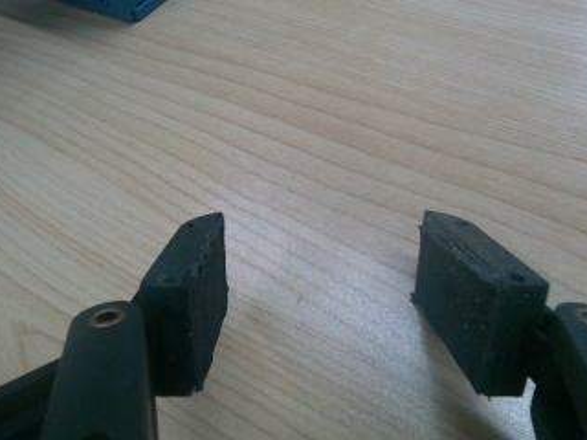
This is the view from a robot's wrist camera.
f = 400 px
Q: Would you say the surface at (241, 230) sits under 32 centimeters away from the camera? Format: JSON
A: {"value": true}
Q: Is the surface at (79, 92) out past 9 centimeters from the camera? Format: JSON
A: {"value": true}
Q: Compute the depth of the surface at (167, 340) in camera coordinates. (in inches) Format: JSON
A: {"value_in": 2.7}
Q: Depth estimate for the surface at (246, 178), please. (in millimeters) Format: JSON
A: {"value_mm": 142}
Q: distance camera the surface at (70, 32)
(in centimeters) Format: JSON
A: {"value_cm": 22.5}
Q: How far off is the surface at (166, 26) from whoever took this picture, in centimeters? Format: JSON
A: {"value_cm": 20.9}
